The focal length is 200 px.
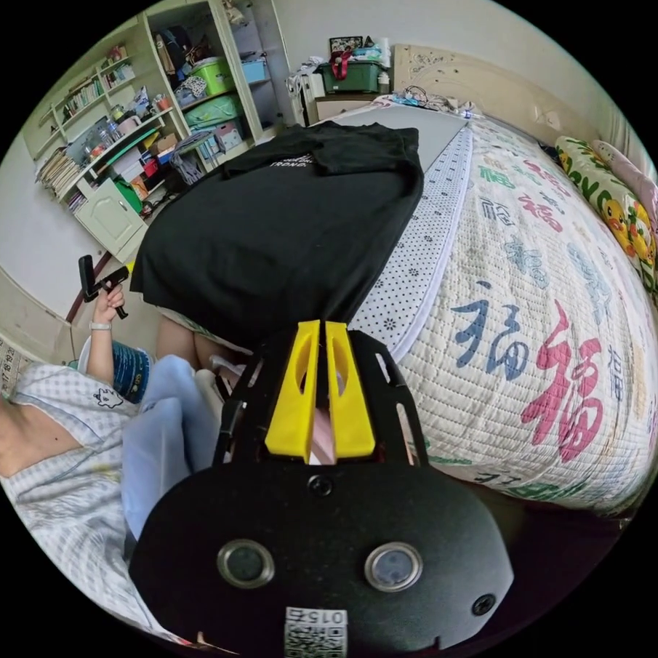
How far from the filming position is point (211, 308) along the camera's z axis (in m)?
0.26

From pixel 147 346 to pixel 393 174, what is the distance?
1374 mm

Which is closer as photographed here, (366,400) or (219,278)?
(366,400)

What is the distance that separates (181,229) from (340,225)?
0.989 feet

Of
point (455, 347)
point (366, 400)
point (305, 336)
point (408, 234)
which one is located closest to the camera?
point (366, 400)

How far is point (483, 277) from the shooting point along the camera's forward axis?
0.664 ft

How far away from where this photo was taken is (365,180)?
0.28 meters

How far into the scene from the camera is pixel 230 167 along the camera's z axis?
381 millimetres

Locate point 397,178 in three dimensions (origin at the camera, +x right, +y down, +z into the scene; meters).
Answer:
(0.114, -0.248, 0.275)

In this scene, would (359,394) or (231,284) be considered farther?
(231,284)

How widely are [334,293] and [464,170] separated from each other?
1.451 ft

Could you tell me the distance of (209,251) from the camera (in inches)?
10.18

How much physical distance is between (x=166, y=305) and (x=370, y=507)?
43.8 centimetres

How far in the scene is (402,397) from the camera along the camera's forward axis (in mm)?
75

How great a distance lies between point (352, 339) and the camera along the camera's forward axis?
0.10 meters

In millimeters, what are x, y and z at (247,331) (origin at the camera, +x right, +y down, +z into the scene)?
(-101, 3, 243)

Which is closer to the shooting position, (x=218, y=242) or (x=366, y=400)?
(x=366, y=400)

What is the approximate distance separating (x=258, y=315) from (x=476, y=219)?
35.1 centimetres

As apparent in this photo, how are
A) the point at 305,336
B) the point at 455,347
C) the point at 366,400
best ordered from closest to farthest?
the point at 366,400 → the point at 305,336 → the point at 455,347

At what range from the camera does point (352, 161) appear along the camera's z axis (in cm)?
31.7

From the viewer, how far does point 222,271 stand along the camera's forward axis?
0.24 metres

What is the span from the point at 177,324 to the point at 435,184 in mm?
646

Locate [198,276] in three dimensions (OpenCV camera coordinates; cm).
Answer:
(-18.9, -7.6, 25.6)
